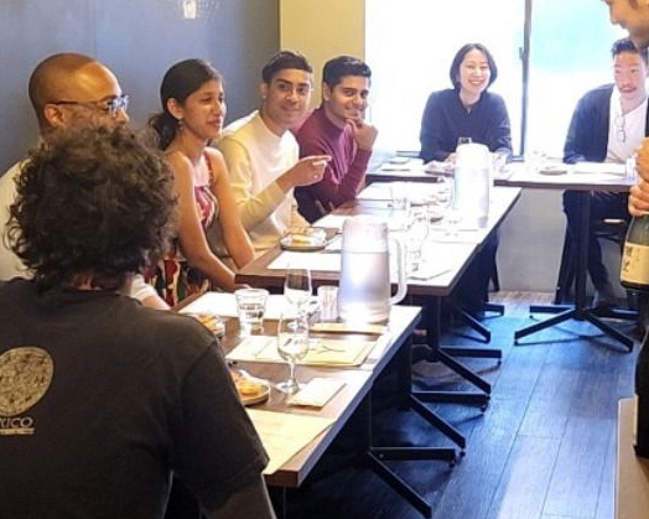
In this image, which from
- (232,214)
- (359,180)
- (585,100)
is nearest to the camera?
(232,214)

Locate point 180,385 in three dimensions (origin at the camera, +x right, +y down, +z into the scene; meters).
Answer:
(-0.20, 0.17, 1.75)

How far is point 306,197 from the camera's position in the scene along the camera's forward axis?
5.16m

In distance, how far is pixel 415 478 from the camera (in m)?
4.09

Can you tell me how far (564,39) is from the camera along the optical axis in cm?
694

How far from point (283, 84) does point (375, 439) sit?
51.5 inches

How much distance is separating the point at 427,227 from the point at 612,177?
72.9 inches

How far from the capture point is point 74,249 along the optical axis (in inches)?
71.1

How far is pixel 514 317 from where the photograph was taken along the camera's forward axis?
633cm

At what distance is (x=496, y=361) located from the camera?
548 centimetres

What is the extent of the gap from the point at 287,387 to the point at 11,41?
1.49 metres

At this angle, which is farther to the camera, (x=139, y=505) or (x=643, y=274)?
(x=643, y=274)

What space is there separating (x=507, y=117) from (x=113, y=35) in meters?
2.80

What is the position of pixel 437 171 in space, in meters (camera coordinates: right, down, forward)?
(0.53, -0.41, 5.98)

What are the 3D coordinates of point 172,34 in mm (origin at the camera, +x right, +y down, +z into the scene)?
(-562, -836, 4731)

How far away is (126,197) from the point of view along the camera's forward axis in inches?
73.2

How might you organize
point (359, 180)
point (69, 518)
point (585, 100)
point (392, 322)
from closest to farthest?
point (69, 518) < point (392, 322) < point (359, 180) < point (585, 100)

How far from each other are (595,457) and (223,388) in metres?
2.76

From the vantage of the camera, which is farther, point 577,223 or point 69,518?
point 577,223

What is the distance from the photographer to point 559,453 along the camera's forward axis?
14.2 feet

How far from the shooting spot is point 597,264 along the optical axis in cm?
643

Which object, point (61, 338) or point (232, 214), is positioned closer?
point (61, 338)

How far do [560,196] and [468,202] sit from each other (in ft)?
7.26
